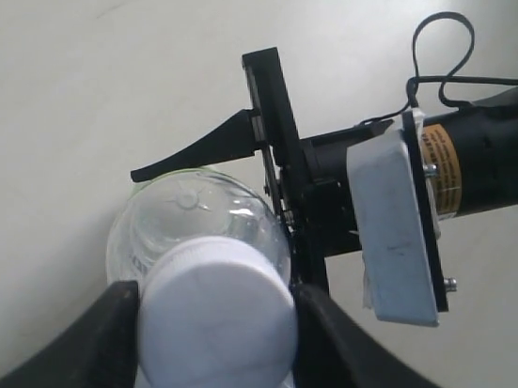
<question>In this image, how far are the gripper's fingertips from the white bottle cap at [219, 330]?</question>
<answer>Approximately 1.9 centimeters.</answer>
